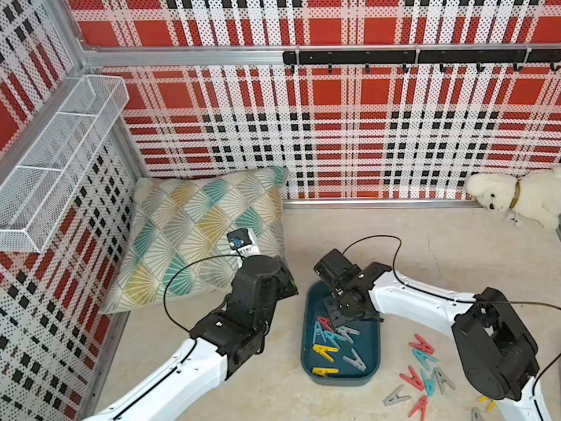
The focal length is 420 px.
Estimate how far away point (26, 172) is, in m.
0.724
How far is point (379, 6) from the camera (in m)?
0.861
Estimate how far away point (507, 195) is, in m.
1.173
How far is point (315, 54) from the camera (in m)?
0.899
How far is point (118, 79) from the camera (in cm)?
89.2
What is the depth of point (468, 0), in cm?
85.1
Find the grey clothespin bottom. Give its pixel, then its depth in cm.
(475, 418), 84.8 cm
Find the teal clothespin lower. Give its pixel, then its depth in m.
(430, 386), 0.897 m
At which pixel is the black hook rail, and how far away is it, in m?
(403, 58), 0.910 m
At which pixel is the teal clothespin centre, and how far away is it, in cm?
(423, 359), 93.0 cm
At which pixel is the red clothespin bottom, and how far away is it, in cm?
(423, 405), 86.4 cm
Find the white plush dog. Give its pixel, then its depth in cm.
(540, 198), 115.9 cm
